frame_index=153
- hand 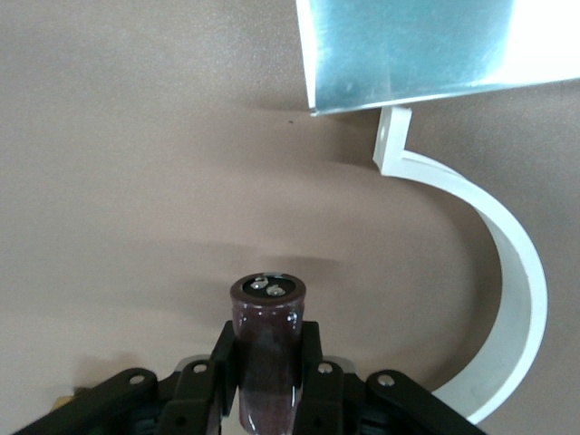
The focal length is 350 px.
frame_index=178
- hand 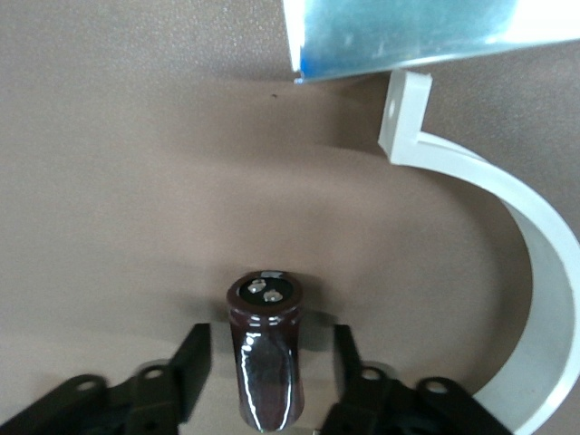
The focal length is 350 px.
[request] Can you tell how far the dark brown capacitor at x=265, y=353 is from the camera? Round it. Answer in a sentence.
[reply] From the lens, the dark brown capacitor at x=265, y=353 is about 13 centimetres away.
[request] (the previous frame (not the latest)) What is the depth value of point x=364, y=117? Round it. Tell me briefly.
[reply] The image puts point x=364, y=117 at a depth of 15 centimetres.
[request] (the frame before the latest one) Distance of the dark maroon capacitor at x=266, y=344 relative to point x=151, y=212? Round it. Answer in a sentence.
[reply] The dark maroon capacitor at x=266, y=344 lies at a distance from point x=151, y=212 of about 9 centimetres.
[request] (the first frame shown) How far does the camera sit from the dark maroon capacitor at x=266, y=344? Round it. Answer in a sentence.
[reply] In camera coordinates, the dark maroon capacitor at x=266, y=344 has a depth of 13 centimetres.
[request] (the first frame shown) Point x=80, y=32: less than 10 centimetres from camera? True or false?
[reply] False
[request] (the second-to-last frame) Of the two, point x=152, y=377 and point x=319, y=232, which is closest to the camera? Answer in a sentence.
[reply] Comparing how far point x=152, y=377 and point x=319, y=232 are from the camera, the nearer is point x=152, y=377.
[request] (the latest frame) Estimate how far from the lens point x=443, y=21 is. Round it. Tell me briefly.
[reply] The camera sees point x=443, y=21 at a depth of 8 centimetres.
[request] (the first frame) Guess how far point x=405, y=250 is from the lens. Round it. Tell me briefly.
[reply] The distance from the camera to point x=405, y=250 is 17 centimetres.
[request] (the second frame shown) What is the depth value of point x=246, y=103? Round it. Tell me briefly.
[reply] Point x=246, y=103 has a depth from the camera of 12 centimetres.
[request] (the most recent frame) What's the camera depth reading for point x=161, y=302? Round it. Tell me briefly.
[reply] The range from the camera to point x=161, y=302 is 16 centimetres.
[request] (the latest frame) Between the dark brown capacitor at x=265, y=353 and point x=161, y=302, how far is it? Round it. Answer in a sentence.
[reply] The vector from point x=161, y=302 to the dark brown capacitor at x=265, y=353 has a length of 6 centimetres.
